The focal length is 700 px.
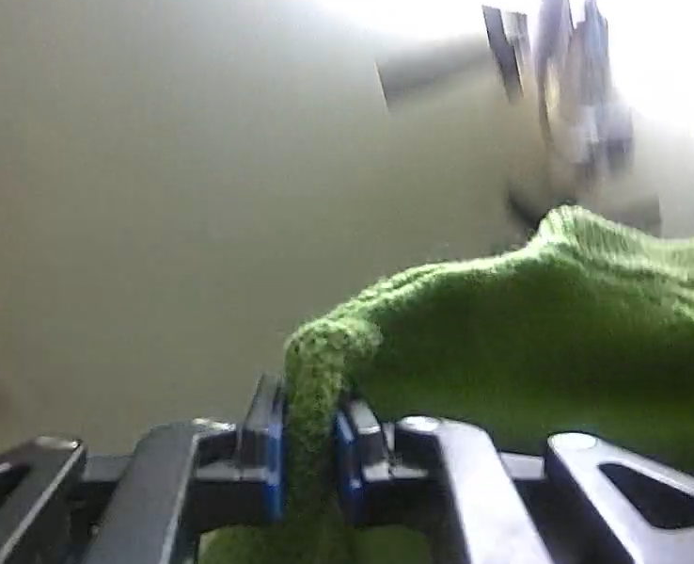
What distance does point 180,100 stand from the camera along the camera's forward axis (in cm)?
58.3

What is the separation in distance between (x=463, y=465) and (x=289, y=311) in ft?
1.891

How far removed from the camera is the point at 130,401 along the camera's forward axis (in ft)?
2.007

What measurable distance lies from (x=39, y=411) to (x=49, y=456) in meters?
0.544

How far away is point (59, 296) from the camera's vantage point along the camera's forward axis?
571mm

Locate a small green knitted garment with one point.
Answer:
[655, 370]

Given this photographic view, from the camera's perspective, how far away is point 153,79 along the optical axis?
570 mm

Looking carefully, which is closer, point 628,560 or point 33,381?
point 628,560

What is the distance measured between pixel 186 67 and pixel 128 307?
0.219m

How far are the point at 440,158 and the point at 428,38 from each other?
123mm

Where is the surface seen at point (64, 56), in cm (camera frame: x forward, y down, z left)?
(53.4, -18.9, 24.0)

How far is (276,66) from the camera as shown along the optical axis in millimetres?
612

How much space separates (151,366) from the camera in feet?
2.024

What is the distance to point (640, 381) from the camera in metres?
0.172

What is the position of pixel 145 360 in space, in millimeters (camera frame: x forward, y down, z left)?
(614, 73, 183)

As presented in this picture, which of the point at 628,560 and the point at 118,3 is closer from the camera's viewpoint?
the point at 628,560

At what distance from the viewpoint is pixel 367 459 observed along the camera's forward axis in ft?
0.353
